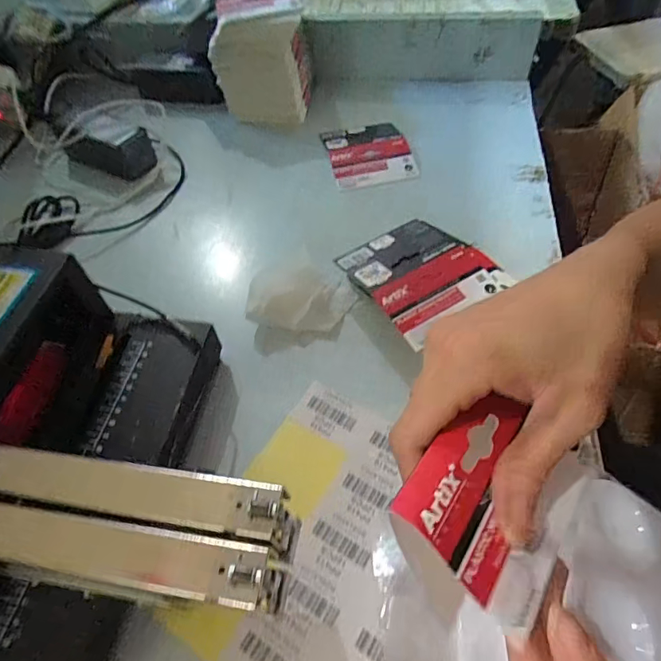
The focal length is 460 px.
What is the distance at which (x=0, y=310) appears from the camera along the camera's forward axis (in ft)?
1.044

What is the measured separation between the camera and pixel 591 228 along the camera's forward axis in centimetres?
88.6

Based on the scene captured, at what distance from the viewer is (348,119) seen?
2.185 feet

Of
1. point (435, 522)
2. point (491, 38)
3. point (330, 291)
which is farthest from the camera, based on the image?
point (491, 38)

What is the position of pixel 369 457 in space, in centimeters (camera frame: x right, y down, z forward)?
(3.0, 9.8, 35.9)

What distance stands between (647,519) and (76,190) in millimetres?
663

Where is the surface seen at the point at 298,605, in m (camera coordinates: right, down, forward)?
(-0.021, 0.179, 0.302)

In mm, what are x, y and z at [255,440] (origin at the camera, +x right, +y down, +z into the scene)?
(-60, 87, 368)

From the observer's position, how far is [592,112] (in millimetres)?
1094

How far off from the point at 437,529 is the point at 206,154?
1.895 ft

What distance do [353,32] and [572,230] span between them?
21.39 inches

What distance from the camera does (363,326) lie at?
17.16 inches

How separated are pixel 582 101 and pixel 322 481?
1130mm

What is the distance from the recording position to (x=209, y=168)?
1.965 ft

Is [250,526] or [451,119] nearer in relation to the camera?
[250,526]

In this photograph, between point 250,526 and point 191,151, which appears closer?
point 250,526

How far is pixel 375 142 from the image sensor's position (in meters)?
0.585

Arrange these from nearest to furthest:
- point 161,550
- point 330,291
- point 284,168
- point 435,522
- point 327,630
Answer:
point 435,522 < point 161,550 < point 327,630 < point 330,291 < point 284,168

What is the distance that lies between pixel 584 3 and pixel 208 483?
117.6 cm

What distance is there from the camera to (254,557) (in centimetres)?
21.6

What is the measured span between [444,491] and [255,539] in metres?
0.102

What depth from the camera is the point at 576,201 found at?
0.852 meters

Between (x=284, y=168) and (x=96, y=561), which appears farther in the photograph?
(x=284, y=168)
